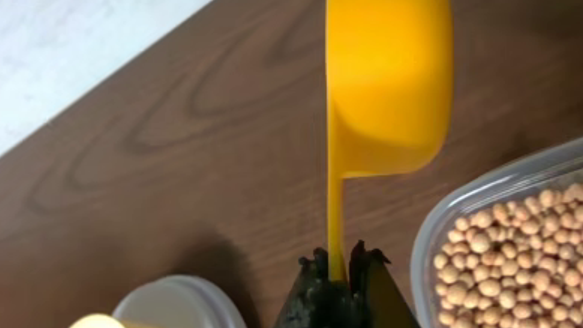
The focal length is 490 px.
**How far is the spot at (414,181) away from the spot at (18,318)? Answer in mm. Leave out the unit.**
484

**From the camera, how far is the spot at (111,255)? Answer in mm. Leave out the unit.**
486

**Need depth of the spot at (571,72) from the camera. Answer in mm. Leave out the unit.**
256

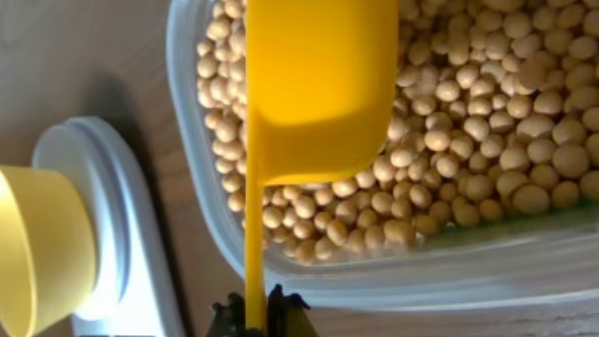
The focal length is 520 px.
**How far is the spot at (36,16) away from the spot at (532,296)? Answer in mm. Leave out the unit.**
478

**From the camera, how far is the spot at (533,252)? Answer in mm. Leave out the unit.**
106

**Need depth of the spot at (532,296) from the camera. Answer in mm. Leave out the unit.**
106

